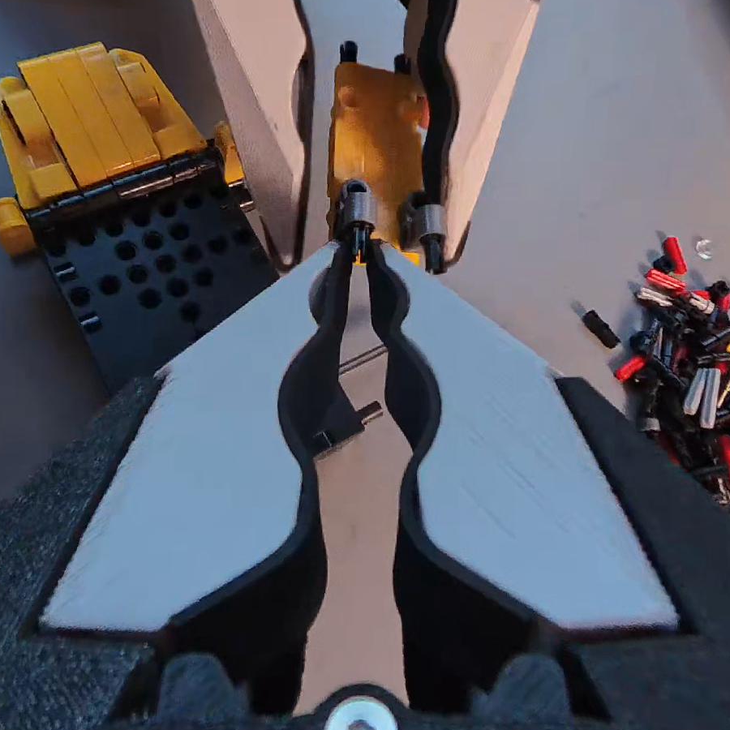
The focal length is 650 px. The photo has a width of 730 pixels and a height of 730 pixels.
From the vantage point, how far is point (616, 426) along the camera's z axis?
0.088m

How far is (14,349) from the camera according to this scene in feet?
0.625

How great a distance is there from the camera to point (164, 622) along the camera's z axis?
6.6cm

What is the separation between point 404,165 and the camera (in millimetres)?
164

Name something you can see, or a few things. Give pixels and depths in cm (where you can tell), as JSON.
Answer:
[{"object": "yellow panel", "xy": [370, 125], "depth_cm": 16.5}, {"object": "small black pin", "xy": [354, 233]}]

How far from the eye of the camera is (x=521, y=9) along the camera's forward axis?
144 millimetres
